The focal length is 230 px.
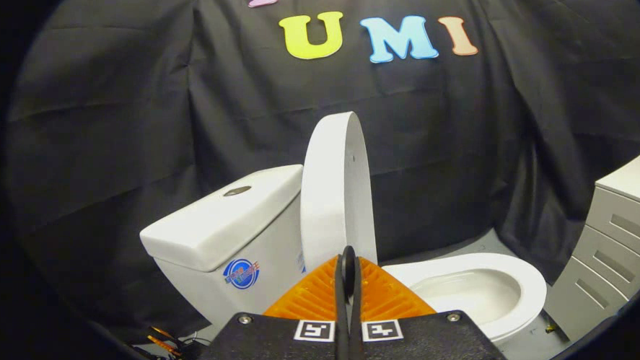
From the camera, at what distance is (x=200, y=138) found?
97.9 cm

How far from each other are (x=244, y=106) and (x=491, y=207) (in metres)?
1.52

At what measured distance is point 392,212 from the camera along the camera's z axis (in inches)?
45.57

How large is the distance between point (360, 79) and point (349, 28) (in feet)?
1.13

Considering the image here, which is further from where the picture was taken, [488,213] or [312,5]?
[488,213]

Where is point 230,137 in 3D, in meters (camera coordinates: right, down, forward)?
(-0.420, -0.212, 1.006)

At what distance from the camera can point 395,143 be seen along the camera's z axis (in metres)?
1.06

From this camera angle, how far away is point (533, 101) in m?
0.68

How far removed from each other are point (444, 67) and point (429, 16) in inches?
15.06

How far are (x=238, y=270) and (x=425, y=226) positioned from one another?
45.83 inches

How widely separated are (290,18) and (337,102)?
2.014 feet

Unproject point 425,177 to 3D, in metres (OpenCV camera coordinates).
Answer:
(0.530, -0.008, 1.094)

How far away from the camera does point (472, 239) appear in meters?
1.18

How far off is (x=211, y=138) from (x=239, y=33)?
0.65 metres

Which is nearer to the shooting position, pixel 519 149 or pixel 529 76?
pixel 529 76

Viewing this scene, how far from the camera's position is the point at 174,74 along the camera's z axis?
2.705 feet

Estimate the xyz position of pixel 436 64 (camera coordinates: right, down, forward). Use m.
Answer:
(0.584, -0.674, 0.941)

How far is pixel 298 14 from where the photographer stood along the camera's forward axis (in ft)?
3.04

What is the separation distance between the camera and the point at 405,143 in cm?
105.7

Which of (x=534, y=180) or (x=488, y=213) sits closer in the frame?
(x=534, y=180)

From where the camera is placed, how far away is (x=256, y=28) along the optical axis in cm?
92.5
